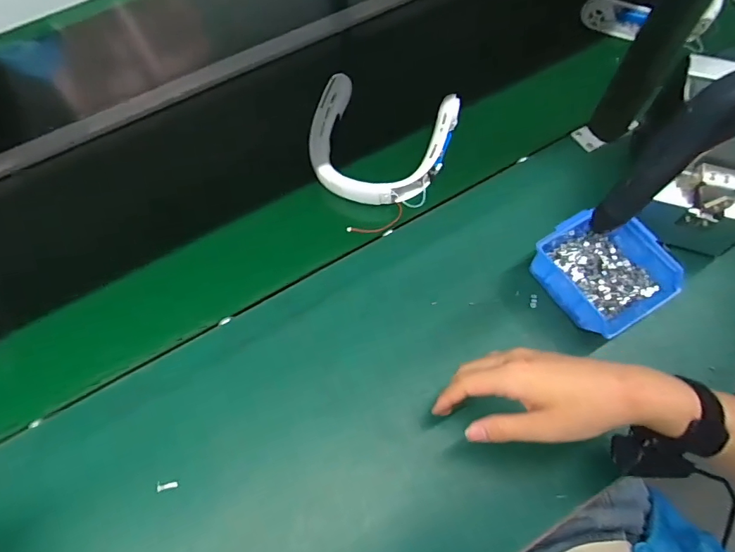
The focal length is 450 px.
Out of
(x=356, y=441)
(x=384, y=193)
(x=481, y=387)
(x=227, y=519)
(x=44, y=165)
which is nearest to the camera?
(x=481, y=387)

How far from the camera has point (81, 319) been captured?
57.3 cm

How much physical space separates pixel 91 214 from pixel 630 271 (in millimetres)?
880

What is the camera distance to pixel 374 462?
561 mm

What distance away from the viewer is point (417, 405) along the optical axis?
1.869 feet

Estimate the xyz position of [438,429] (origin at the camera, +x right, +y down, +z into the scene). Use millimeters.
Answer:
(86, 187, 554)

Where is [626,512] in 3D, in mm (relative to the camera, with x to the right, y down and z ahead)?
(332, 302, 579)

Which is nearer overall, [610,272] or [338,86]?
[610,272]

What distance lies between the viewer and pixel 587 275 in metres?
0.602

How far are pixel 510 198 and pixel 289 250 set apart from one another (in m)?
0.319

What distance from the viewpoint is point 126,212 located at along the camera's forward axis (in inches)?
33.02

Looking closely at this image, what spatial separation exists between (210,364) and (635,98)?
2.337ft

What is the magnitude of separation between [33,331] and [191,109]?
19.31 inches

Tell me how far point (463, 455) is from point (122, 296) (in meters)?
0.470

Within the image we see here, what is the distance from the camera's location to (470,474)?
1.752 ft

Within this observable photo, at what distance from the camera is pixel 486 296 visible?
0.592 meters

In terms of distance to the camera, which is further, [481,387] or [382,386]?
[382,386]

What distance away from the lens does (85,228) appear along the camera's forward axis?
82.3 cm

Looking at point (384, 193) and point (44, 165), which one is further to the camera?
point (44, 165)

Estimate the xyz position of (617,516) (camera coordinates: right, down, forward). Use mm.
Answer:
(316, 305, 574)

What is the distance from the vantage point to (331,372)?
0.597 meters

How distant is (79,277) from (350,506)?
0.651 m

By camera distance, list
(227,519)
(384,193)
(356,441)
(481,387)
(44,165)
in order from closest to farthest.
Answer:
(481,387) → (227,519) → (356,441) → (384,193) → (44,165)
